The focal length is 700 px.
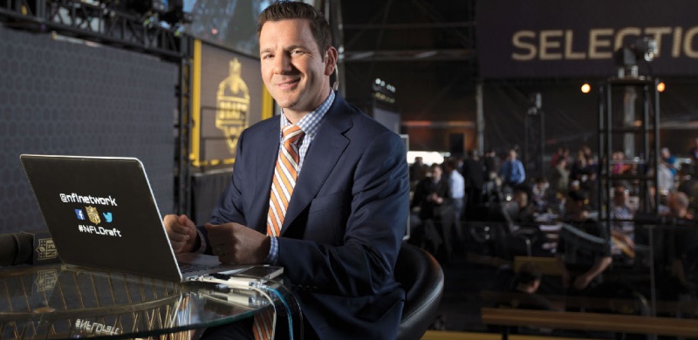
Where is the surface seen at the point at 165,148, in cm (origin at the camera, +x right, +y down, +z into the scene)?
(-180, -21, 681)

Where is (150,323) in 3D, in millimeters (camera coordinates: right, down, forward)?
(-317, 246, 1108)

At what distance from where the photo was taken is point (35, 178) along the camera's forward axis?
4.57ft

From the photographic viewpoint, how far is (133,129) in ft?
20.2

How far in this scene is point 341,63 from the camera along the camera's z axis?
49.3 ft

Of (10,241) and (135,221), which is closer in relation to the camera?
(135,221)

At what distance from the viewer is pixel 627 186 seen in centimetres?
922

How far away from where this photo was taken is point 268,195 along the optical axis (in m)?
1.78

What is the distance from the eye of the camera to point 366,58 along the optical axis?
50.4ft

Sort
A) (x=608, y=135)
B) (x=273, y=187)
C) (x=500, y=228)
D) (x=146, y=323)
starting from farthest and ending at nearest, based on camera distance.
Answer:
(x=608, y=135) > (x=500, y=228) > (x=273, y=187) > (x=146, y=323)

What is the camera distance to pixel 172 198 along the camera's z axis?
22.9ft

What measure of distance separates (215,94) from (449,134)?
8.35 meters

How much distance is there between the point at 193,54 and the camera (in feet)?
24.4

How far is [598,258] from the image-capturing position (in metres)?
4.22

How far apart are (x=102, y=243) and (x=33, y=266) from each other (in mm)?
305

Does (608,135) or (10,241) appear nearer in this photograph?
(10,241)

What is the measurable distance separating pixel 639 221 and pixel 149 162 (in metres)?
4.36

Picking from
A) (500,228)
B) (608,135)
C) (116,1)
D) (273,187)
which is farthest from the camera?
(608,135)

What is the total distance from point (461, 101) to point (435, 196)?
27.3 feet

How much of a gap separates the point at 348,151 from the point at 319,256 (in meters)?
0.32

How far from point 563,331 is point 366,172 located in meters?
2.77

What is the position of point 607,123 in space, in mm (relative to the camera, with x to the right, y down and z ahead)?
(2555, -461, 7017)

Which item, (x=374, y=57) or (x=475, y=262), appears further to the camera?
(x=374, y=57)
